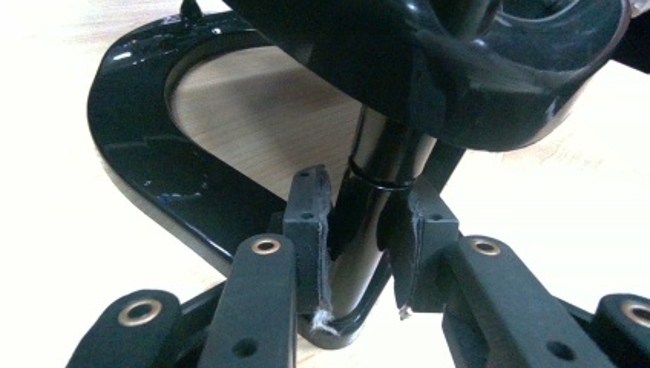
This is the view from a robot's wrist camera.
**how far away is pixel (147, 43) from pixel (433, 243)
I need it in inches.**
around 8.9 inches

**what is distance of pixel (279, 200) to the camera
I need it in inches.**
around 5.6 inches

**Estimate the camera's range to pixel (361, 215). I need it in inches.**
around 3.5 inches

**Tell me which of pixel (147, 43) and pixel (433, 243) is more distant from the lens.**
pixel (147, 43)

